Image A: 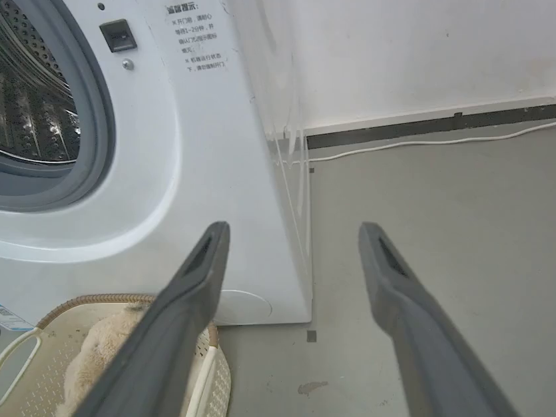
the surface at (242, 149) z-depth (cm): 30.0
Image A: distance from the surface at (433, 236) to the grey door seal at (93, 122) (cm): 59.9
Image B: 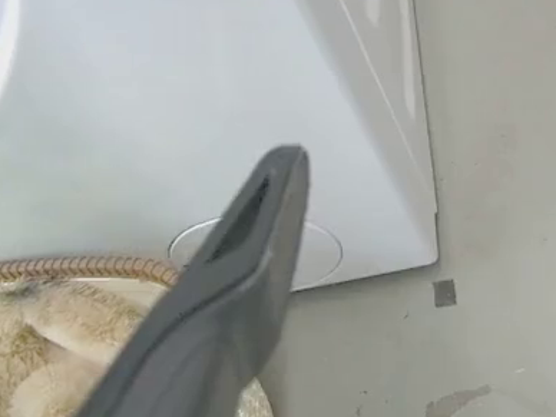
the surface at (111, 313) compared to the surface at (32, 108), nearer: surface at (32, 108)
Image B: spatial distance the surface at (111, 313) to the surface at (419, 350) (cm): 20.8
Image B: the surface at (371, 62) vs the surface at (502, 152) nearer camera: surface at (371, 62)
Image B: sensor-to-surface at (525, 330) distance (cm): 48.4
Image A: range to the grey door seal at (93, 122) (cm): 31.1
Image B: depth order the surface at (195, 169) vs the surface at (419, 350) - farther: surface at (419, 350)
